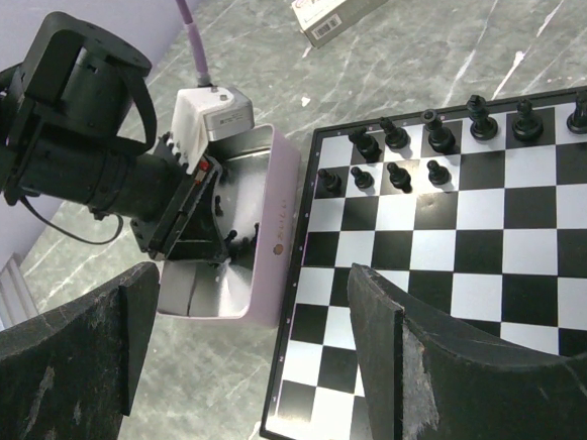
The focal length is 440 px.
Along the gripper's pointing direction, would the board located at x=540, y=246 lie beyond a 55 millimeters advance? Answer yes or no.
=> yes
what sideways move puts the gripper in line with the board, in millimeters? Tell me briefly.
=> Close to 185 millimeters right.
